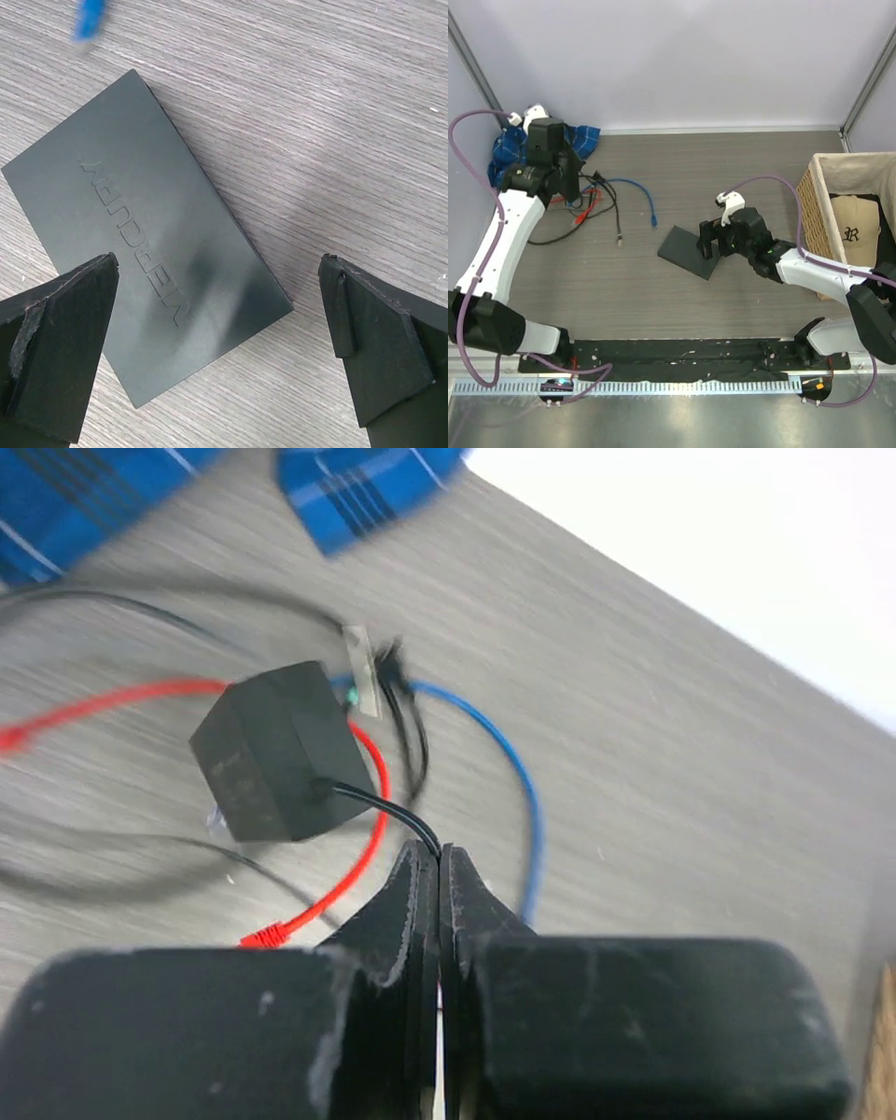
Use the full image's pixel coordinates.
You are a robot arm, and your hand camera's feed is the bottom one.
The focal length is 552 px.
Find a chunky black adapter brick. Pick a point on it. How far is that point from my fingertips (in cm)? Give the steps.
Where the fingertips would meet: pixel (436, 854), depth ≈ 14.9 cm
Chunky black adapter brick: pixel (273, 763), depth ≈ 25.7 cm
Ahead = object depth - fingertip depth = 25.7 - 14.9 = 10.8 cm
Right of the fingertips ≈ -7.9 cm
Down from the fingertips ≈ -2.9 cm
Straight-line distance = sqrt(ahead^2 + right^2 + down^2) = sqrt(10.8^2 + (-7.9)^2 + (-2.9)^2) = 13.7 cm
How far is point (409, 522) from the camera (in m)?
0.447
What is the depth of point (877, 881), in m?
0.598
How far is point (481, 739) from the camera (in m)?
0.452
